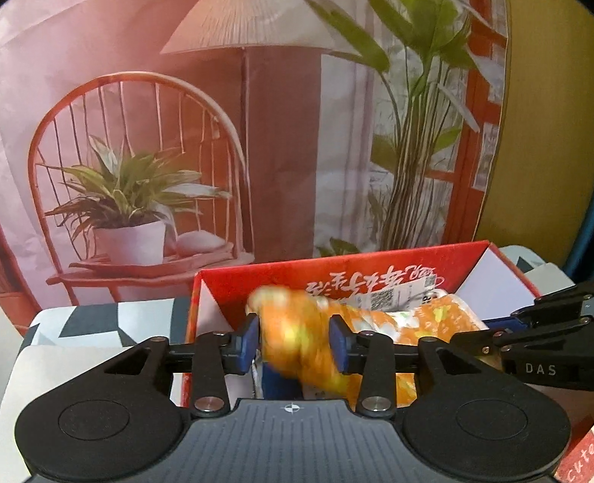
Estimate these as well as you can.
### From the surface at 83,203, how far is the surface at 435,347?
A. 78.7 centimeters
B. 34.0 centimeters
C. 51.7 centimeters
C

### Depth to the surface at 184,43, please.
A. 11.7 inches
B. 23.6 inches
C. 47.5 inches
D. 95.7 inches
A

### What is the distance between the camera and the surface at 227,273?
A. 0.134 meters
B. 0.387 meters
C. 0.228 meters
C

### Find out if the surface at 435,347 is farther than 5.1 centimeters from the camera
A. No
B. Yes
B

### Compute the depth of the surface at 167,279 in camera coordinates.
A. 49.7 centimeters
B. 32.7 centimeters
A

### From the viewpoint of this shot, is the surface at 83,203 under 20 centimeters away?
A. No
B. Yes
A

